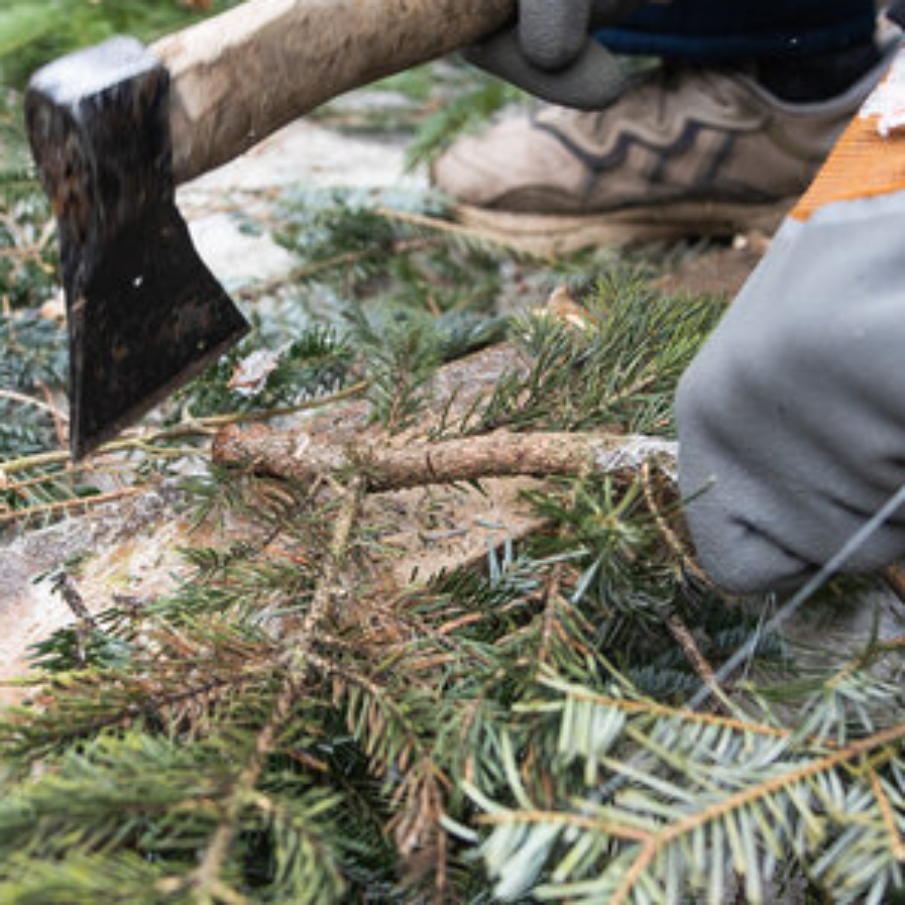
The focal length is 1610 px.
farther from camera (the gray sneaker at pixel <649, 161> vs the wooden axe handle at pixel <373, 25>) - the gray sneaker
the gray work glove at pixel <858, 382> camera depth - 48.8 centimeters
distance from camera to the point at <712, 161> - 103.9 centimeters
